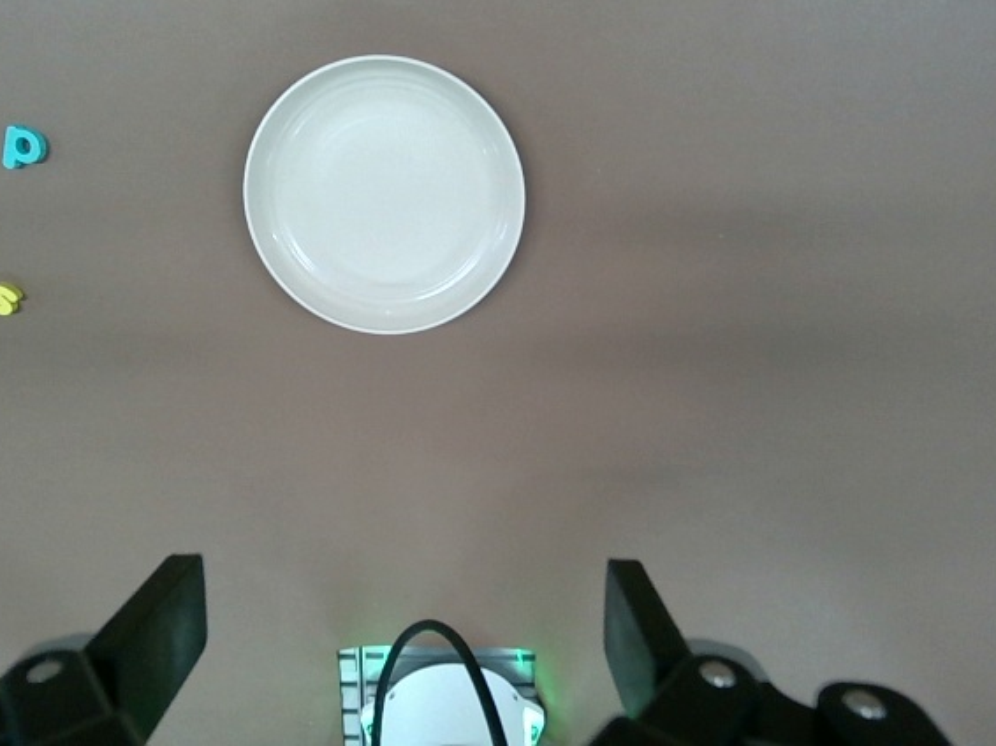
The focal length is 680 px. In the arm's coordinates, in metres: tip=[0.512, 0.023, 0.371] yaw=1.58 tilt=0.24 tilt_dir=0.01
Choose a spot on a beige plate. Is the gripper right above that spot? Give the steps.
Beige plate: pixel (384, 192)
Where the gripper would land: (436, 232)
Offset right in the picture ≈ -0.038 m
Offset up in the picture ≈ 0.030 m
Picture right, in the arm's axes = (cos(yaw), sin(yaw)) = (cos(1.58), sin(1.58)) = (-0.009, 1.000)
Picture up, in the arm's axes = (-sin(yaw), cos(yaw)) = (-1.000, -0.009)
Move = offset right × picture right + offset up × picture up = -0.038 × (-0.009, 1.000) + 0.030 × (-1.000, -0.009) = (-0.030, -0.038) m
Target = tip + move = (0.512, 0.023) + (-0.030, -0.038) = (0.482, -0.015) m
Distance to move = √((-0.030)² + (-0.038)²) = 0.048 m
Lined up (within 0.02 m)? 0.048 ≥ 0.02, so no
